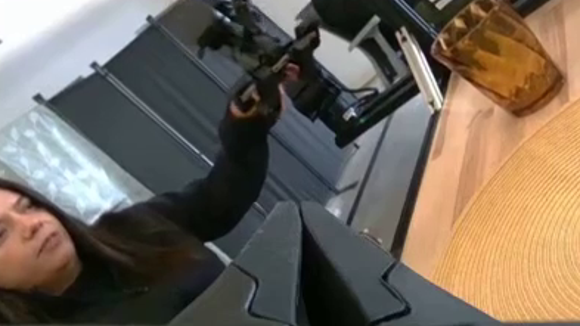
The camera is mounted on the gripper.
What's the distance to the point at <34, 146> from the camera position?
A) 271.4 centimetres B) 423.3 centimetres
A)

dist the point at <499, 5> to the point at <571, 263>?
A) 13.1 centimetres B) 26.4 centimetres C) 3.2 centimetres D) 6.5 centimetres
B)

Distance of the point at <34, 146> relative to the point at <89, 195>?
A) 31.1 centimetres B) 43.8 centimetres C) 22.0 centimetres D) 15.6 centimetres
B)

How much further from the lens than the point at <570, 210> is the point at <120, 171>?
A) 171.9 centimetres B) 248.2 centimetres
B)

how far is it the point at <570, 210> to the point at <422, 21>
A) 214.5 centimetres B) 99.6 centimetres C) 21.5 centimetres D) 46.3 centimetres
D)

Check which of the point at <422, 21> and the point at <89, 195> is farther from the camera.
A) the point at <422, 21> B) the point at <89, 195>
B)

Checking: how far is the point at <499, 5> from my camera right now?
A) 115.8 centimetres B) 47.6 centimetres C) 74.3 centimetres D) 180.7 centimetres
B)

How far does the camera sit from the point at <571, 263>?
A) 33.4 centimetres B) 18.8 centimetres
A)

